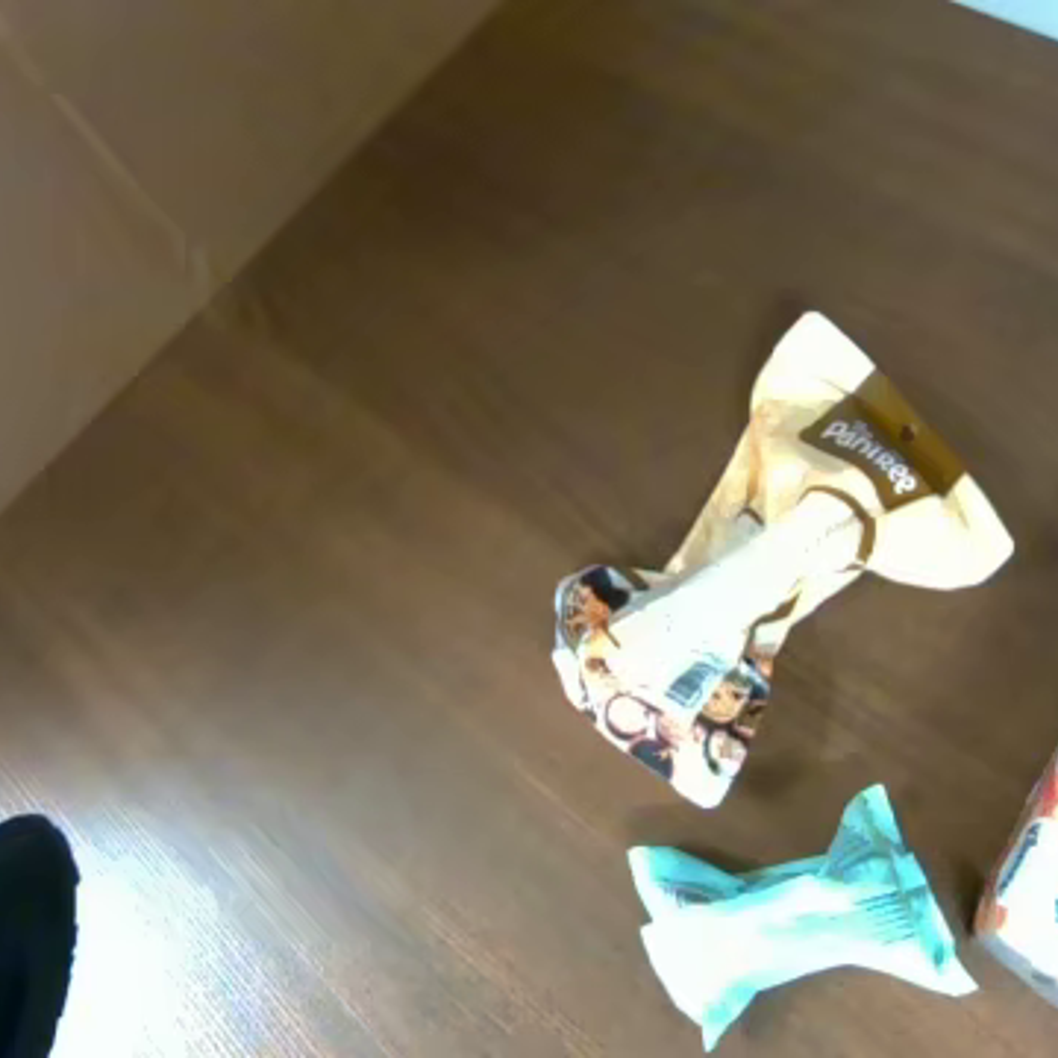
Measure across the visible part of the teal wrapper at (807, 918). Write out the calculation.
Actual span ~ 11.7 cm
Endpoints: (650, 960), (931, 886)
Span in the image = sqrt((931 - 650)**2 + (960 - 886)**2) = 291 px
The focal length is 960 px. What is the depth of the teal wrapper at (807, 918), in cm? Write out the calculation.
Depth = focal length * actual span / span in the image = 960 * 11.7 / 291 = 38.6 cm
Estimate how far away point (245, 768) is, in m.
0.473
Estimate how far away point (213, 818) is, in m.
0.466
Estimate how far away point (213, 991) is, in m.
0.434
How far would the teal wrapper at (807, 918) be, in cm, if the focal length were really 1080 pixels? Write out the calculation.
Depth = focal length * actual span / span in the image = 1080 * 11.7 / 291 = 43.4 cm
